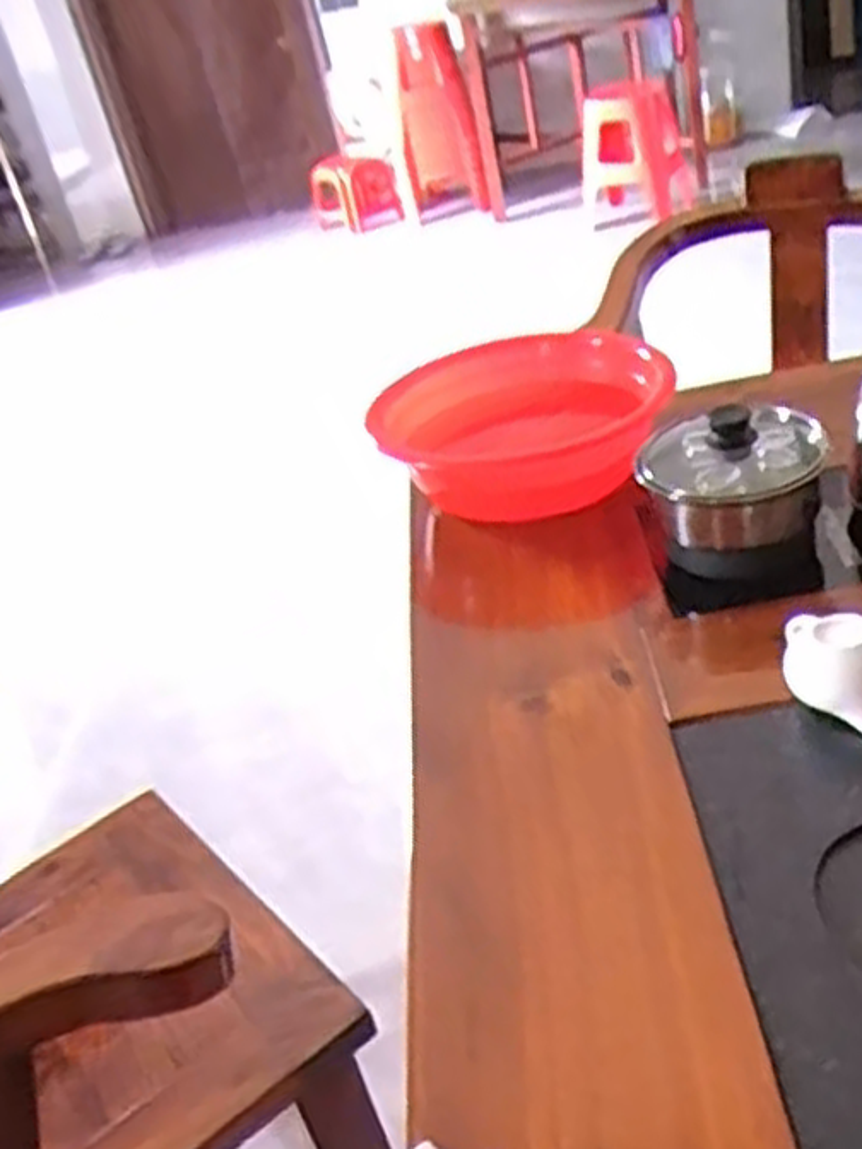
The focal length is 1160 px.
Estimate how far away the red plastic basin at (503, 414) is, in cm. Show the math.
Opposite edges: (369, 435), (675, 373)
Physical size ~ 33.2 cm
Apparent size = sqrt((675 - 369)**2 + (435 - 373)**2) = 312 px
Distance from the camera = focal length * physical size / apparent size = 1160 * 33.2 / 312 = 123.4 cm
